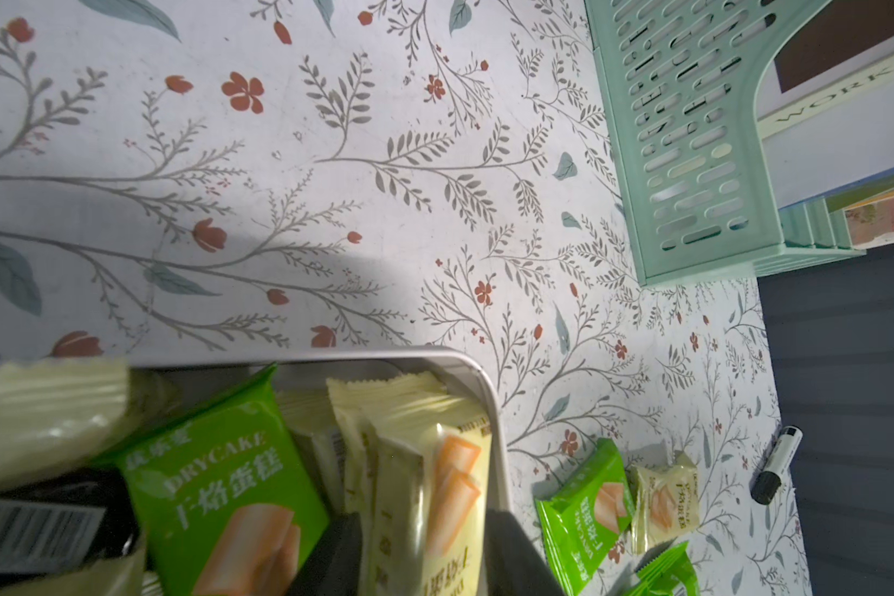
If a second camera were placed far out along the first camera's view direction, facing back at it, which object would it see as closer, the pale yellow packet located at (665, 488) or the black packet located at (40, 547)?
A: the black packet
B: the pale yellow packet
B
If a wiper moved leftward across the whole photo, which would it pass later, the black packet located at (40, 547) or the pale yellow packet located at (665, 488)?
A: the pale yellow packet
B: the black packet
B
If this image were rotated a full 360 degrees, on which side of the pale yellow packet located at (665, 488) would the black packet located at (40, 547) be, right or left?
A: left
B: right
A
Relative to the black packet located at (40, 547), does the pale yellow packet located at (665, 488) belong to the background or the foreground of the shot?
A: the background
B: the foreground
A
